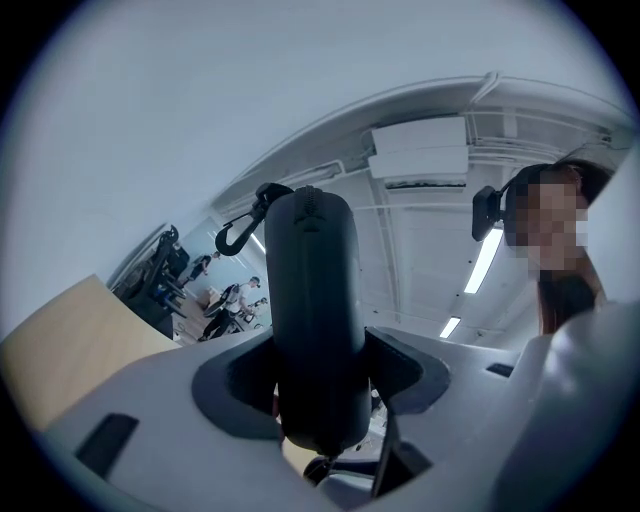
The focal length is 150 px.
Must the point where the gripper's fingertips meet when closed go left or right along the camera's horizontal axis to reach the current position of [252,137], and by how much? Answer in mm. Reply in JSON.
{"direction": "left", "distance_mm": 333}

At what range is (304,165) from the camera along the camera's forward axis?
2448 mm

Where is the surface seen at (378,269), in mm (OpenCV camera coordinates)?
(1432, 385, 3685)

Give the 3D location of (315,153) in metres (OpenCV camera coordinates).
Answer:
(-0.102, -1.622, 2.170)

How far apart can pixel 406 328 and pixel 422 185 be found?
5.113 metres

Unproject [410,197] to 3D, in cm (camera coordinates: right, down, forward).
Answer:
(114.2, -73.4, 172.5)

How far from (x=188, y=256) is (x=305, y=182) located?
2462 mm

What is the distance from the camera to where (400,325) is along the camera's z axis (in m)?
4.798

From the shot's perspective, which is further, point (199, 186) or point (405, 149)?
point (405, 149)

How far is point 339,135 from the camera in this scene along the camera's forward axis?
5.668 feet

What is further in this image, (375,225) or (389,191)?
(375,225)

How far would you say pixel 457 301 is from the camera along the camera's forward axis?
276.1 cm

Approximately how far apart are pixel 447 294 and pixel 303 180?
12.429 feet

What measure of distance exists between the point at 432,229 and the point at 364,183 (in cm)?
134.3

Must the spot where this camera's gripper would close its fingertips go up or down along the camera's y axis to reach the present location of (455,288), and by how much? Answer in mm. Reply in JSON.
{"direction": "down", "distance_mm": 684}

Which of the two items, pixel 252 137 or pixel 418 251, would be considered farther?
pixel 418 251

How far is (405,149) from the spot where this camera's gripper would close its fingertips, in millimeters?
1698

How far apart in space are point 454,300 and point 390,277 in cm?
167.4

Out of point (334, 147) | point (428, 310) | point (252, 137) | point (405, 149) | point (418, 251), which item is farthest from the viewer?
point (428, 310)

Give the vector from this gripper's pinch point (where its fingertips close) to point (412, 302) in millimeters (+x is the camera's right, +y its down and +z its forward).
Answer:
(2480, 1274, 3591)

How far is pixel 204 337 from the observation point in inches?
84.13

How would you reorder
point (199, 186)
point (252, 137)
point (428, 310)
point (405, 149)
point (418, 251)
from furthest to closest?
point (428, 310), point (418, 251), point (405, 149), point (199, 186), point (252, 137)

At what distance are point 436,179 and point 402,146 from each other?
0.514m

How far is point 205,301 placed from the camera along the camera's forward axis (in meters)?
3.908

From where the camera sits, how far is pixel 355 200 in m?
2.601

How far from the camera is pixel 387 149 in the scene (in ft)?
4.153

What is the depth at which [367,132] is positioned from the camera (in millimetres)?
1347
